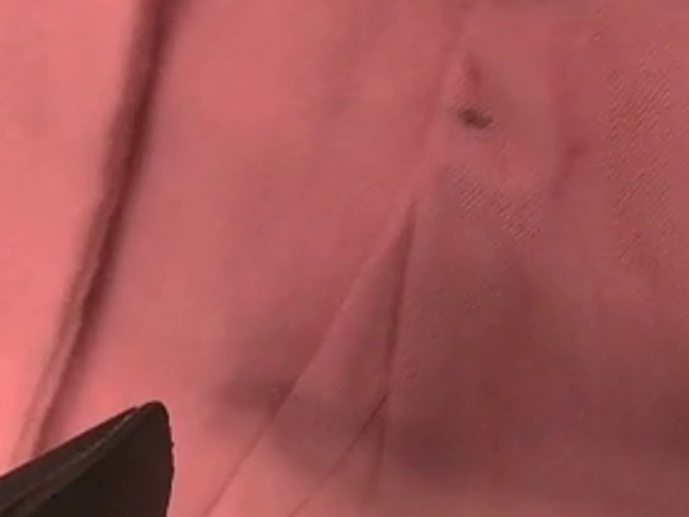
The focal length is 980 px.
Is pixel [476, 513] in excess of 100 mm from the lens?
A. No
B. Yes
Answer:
B.
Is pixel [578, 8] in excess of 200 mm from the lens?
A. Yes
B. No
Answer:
B.
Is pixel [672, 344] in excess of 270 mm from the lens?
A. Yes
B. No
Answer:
B.
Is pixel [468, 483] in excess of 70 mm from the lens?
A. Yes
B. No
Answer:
A.
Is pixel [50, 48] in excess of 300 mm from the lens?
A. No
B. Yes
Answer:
A.
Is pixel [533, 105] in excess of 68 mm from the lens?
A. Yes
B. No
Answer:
A.
